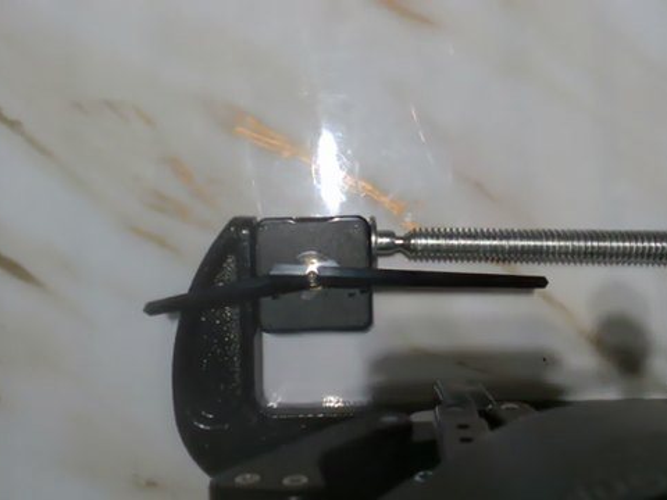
distance from camera to pixel (x=592, y=386) ... 0.32 m
pixel (x=131, y=296) / pixel (x=299, y=189) distance ... 0.10 m
pixel (x=402, y=111) depth value ... 0.32 m
depth reading for pixel (x=299, y=189) ... 0.32 m
real distance pixel (x=402, y=111) to pixel (x=336, y=372) ... 0.14 m
